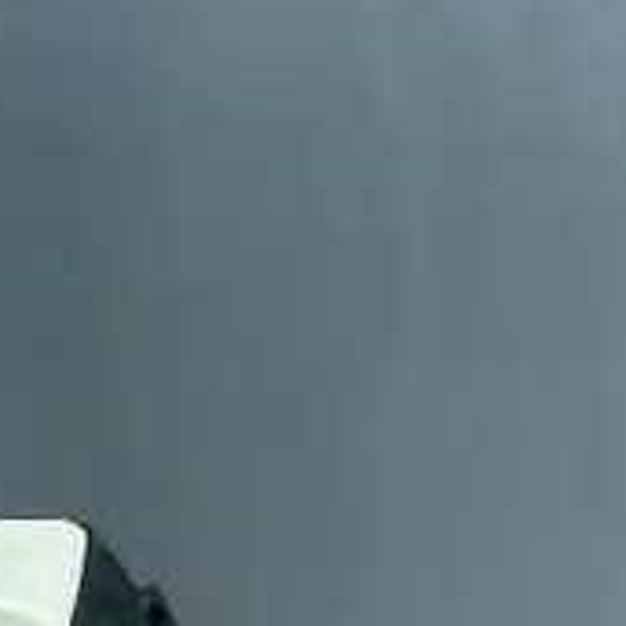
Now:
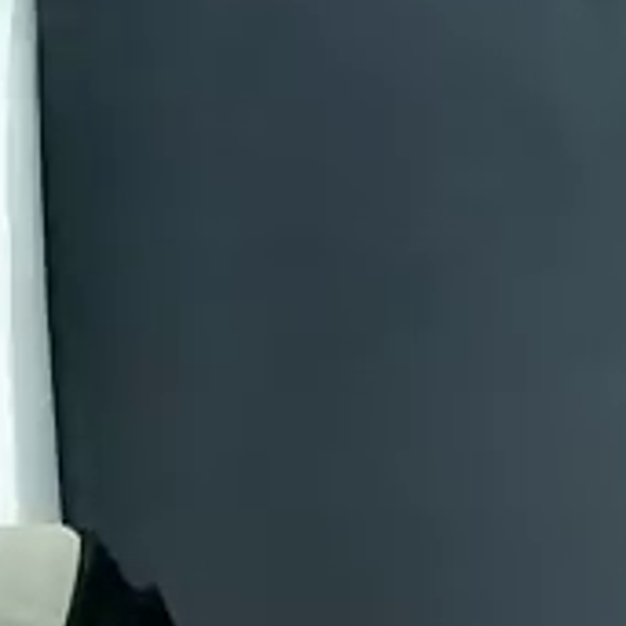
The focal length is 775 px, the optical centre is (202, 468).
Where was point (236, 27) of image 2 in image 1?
[3, 412]
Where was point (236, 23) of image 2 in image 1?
[4, 407]
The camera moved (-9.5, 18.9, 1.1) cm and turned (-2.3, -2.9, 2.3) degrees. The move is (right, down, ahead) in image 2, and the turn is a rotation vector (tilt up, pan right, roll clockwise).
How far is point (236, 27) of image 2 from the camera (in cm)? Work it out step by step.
In image 1: (3, 412)
Lens distortion: too large to triangulate
Estimated depth ~ 35.1 cm
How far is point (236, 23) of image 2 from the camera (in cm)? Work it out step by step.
In image 1: (4, 407)
Lens distortion: too large to triangulate
Estimated depth ~ 35.1 cm
